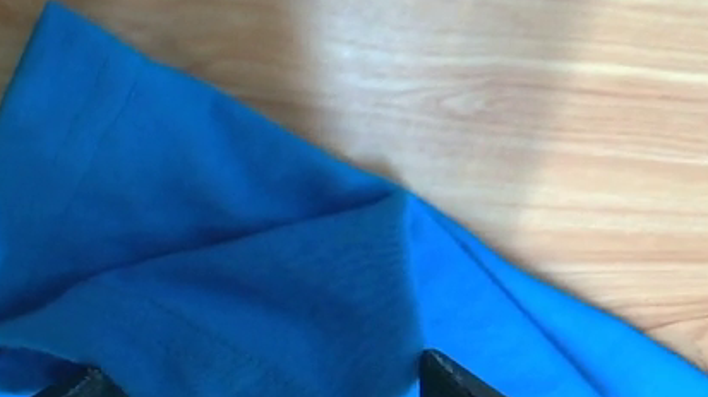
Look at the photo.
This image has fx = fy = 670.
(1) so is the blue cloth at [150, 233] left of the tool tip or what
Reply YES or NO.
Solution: YES
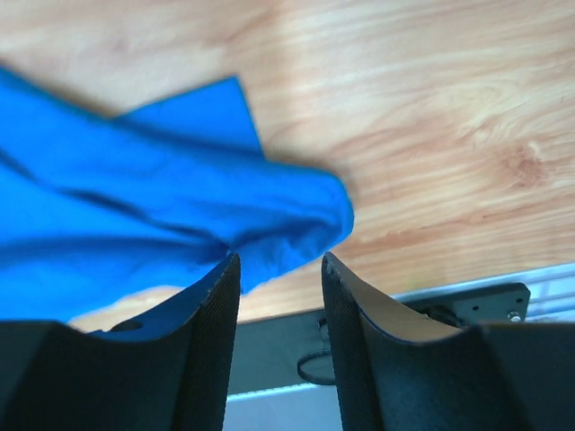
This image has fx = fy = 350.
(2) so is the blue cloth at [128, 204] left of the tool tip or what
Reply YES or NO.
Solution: YES
